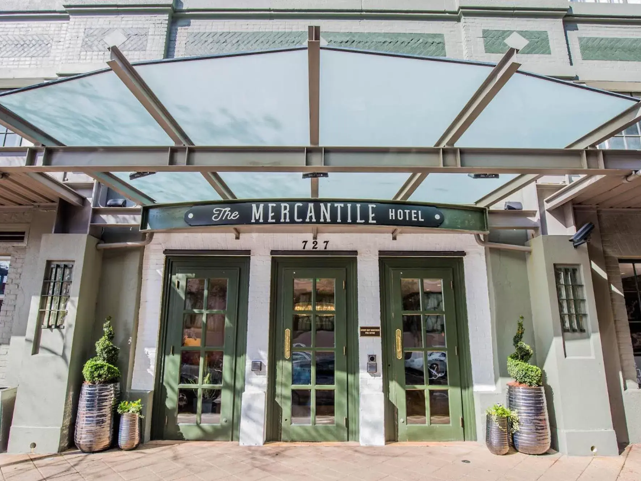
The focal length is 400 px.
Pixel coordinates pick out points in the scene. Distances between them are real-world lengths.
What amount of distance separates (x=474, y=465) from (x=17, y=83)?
8.40 metres

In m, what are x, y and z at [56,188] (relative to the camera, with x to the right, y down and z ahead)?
(-3.21, -0.64, 4.86)

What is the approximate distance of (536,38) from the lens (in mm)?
6775

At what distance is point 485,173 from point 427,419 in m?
3.38

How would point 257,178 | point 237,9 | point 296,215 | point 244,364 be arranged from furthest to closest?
point 237,9, point 244,364, point 257,178, point 296,215

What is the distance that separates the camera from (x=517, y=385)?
487cm

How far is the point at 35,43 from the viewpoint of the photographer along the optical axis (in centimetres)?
666

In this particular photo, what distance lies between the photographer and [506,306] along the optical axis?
5.38 metres

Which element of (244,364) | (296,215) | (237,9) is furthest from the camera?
(237,9)

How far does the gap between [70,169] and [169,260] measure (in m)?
2.30

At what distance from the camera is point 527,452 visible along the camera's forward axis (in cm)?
468

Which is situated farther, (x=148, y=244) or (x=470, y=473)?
(x=148, y=244)

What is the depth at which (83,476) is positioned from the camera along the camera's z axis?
4.02m

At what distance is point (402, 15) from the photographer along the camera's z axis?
6.89m

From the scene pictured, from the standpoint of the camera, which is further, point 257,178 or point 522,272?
point 522,272

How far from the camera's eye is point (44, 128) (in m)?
3.73

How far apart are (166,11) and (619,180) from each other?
7.14m

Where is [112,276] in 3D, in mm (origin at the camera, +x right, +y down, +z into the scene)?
(-2876, 504, 5533)

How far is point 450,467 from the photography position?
4.35 meters

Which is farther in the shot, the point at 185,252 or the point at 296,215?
the point at 185,252

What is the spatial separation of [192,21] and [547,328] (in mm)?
7237

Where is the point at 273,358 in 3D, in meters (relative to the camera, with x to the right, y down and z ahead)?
(-0.64, 1.59, 5.45)

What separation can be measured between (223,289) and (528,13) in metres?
6.78
